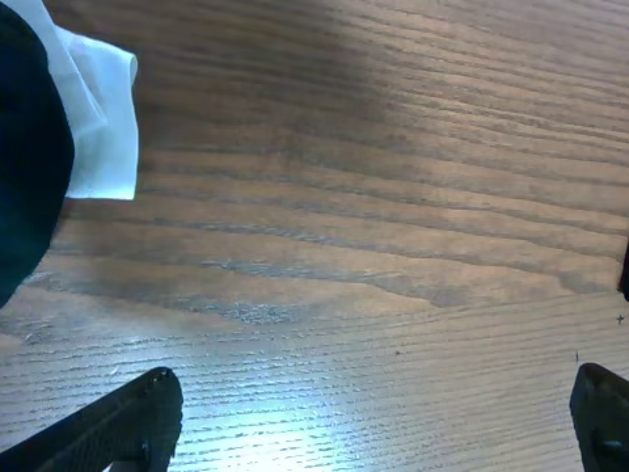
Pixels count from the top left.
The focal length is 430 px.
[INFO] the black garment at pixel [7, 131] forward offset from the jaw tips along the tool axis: 0.041 m
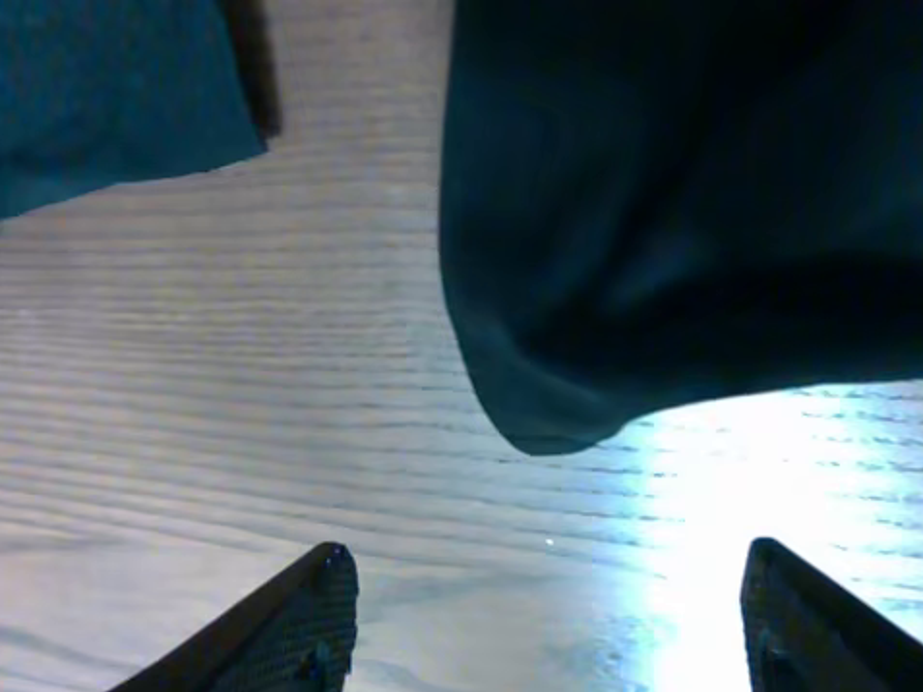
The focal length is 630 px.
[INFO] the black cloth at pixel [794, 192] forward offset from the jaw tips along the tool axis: 0.052 m
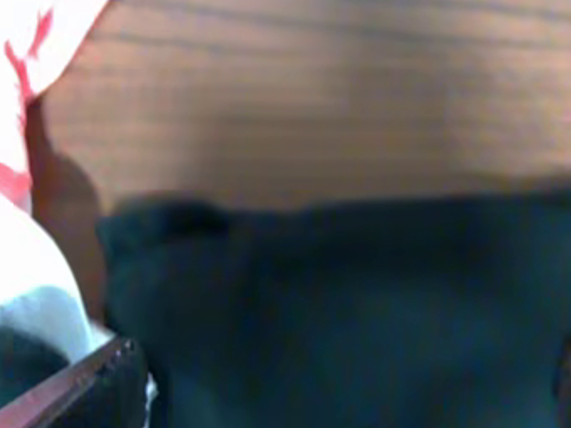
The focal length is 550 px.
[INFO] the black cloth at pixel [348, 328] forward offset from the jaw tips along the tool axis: 0.056 m
